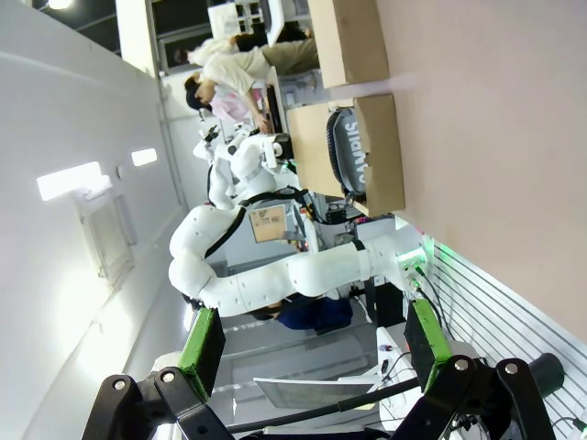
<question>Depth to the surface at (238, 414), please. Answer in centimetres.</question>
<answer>364.5</answer>
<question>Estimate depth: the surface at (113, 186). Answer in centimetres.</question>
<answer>304.9</answer>
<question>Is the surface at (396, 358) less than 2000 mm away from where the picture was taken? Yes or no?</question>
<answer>yes</answer>
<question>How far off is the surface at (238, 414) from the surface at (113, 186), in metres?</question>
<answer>3.027</answer>
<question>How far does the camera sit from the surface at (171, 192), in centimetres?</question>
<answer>522.7</answer>
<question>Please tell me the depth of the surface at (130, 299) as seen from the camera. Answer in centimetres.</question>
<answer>292.3</answer>
